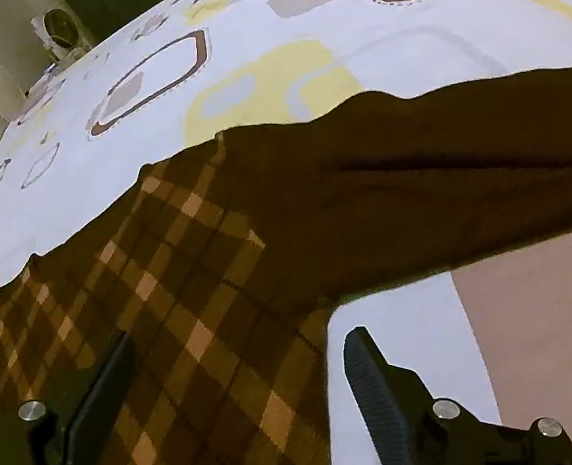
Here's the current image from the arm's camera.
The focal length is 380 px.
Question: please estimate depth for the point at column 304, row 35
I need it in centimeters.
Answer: 39.8cm

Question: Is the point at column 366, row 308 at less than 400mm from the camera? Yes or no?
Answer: yes

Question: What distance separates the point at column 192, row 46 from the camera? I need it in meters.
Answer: 0.584m

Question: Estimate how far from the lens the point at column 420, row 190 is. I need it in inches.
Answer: 7.7in

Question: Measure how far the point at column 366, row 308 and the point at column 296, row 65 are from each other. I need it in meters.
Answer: 0.274m

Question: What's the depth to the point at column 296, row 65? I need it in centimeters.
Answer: 36.2cm

